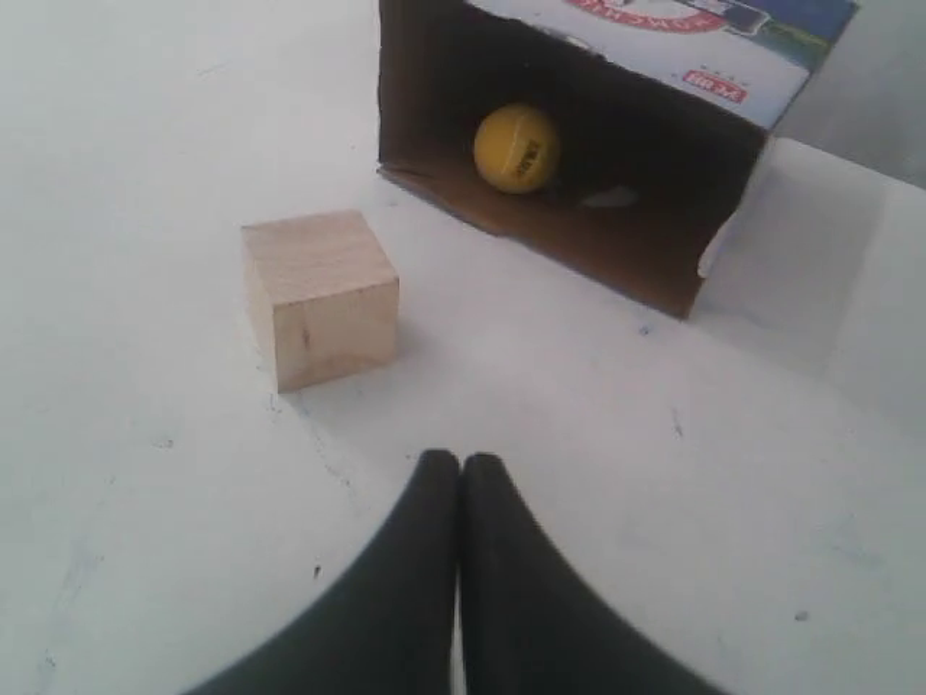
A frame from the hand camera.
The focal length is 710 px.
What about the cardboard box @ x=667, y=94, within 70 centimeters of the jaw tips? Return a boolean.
true
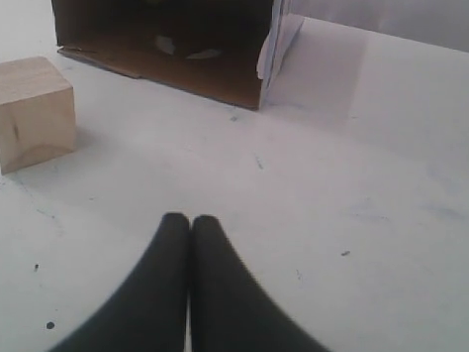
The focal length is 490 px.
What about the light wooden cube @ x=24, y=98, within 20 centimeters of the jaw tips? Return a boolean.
false
